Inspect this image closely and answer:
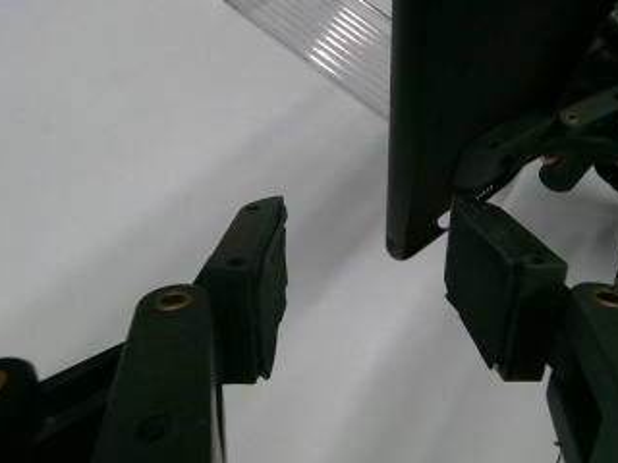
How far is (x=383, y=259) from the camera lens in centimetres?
26.8

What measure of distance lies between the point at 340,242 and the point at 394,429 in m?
0.11

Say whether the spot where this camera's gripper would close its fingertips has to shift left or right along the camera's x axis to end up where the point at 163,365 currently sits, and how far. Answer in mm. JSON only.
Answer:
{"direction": "left", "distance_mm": 39}

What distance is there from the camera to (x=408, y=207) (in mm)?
150

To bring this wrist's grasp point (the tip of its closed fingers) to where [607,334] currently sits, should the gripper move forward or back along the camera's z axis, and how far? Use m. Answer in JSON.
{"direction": "back", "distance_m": 0.053}

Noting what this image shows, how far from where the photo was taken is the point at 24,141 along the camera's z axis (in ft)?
0.84

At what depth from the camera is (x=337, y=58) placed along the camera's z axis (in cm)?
35.1

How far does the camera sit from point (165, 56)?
0.31 meters

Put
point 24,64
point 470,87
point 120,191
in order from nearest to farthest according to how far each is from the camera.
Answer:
1. point 470,87
2. point 120,191
3. point 24,64

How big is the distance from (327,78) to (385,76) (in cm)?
5.2

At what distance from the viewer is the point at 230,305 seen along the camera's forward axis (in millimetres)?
79

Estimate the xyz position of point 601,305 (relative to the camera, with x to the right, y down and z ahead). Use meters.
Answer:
(0.048, 0.012, 0.065)

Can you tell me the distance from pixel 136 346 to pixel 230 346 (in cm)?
2.1

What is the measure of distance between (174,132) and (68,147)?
2.44 inches

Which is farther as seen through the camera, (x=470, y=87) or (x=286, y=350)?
(x=286, y=350)

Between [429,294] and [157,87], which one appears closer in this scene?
[429,294]

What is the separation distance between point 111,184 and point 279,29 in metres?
0.20

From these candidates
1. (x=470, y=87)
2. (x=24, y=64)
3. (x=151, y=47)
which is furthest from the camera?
(x=151, y=47)

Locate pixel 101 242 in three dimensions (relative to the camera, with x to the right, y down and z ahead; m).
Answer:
(-0.113, 0.006, 0.237)

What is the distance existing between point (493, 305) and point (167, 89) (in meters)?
0.28

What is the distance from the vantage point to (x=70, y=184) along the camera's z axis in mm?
250

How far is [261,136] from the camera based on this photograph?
11.71 inches

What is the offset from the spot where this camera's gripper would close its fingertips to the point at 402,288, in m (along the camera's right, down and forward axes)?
(0.040, 0.030, 0.149)

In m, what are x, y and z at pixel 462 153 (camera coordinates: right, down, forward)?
(0.057, -0.029, 0.150)

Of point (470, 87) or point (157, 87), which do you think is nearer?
point (470, 87)

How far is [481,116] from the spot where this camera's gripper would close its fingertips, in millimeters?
68

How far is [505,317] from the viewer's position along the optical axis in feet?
0.25
